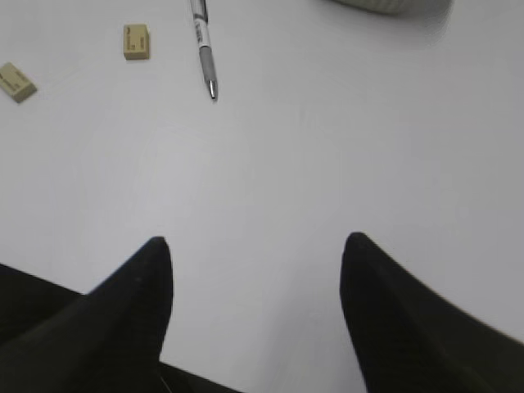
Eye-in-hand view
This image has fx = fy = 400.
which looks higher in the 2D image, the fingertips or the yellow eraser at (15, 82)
The yellow eraser at (15, 82).
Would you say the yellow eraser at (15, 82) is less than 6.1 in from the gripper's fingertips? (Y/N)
N.
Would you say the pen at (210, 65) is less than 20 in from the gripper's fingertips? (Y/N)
Y.
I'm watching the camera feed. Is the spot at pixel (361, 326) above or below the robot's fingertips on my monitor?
Below.
